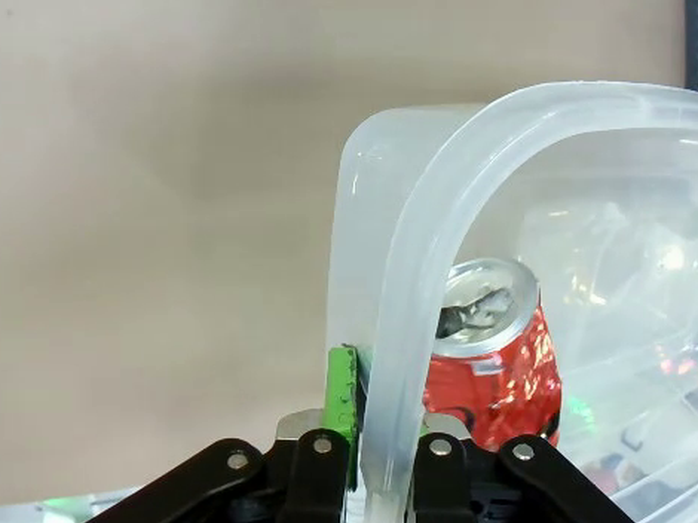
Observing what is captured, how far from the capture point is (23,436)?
319 millimetres

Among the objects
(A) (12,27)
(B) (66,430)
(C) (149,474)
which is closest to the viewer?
(A) (12,27)

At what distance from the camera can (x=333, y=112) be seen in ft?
1.113

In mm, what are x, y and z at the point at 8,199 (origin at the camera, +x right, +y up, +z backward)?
(-200, 36, -272)

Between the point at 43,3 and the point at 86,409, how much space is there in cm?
26.4

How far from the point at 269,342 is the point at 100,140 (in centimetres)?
18.0

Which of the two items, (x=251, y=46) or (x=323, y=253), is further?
(x=323, y=253)

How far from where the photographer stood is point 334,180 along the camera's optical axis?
0.355m

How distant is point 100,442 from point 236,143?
23.3 cm

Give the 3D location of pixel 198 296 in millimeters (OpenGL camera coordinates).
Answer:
(-99, -23, -343)

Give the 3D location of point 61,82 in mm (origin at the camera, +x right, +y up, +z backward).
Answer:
(-163, 102, -265)

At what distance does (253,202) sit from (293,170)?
3.3cm

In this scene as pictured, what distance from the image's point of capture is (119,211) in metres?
0.304

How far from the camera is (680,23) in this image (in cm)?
45.1

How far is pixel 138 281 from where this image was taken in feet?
1.058

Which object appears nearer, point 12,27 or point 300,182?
point 12,27

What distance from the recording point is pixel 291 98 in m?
0.325

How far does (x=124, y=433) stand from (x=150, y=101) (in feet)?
0.756

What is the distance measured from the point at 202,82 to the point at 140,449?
10.32 inches

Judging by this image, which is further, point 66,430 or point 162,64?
point 66,430

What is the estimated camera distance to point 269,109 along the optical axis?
32.1cm

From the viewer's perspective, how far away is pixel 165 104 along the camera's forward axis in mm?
294

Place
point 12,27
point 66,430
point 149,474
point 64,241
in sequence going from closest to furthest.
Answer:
1. point 12,27
2. point 64,241
3. point 66,430
4. point 149,474
